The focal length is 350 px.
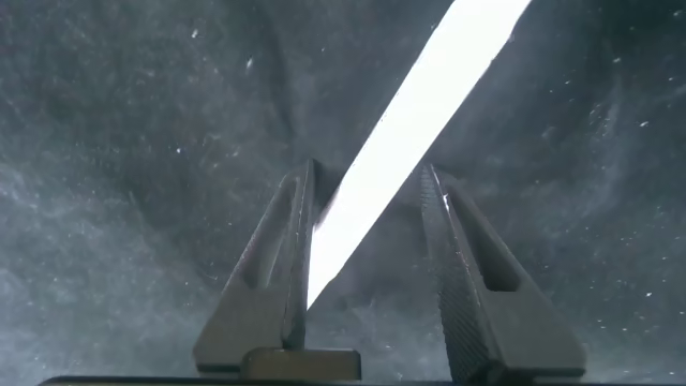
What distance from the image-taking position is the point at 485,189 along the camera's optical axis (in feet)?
0.36

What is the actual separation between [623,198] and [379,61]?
9.0 centimetres

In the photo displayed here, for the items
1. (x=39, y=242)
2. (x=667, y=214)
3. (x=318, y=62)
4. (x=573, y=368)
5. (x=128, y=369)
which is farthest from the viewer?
(x=128, y=369)

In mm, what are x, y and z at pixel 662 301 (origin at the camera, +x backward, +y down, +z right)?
(-135, 41, 126)

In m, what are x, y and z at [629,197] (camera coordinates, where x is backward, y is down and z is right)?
(-0.110, 0.000, 0.092)

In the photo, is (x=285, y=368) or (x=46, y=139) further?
(x=46, y=139)

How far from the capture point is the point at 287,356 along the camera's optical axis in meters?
0.06

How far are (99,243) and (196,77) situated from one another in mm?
84

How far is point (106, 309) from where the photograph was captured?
0.16m

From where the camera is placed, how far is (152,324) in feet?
0.54

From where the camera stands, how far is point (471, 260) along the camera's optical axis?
77 millimetres

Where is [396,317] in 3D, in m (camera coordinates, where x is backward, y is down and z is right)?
(-0.150, 0.052, 0.024)

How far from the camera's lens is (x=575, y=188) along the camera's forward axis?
0.358ft

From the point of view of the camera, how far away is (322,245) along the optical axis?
126mm

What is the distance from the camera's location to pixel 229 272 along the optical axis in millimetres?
140

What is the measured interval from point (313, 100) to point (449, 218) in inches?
1.93

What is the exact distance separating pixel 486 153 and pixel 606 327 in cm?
10.6

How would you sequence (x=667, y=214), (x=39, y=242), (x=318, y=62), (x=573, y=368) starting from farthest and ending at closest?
(x=39, y=242)
(x=667, y=214)
(x=318, y=62)
(x=573, y=368)

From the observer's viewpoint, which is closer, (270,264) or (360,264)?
(270,264)

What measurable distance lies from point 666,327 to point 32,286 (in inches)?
10.71

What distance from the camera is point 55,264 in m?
0.14

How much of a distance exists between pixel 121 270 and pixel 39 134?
6.1 cm

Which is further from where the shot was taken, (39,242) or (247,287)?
(39,242)
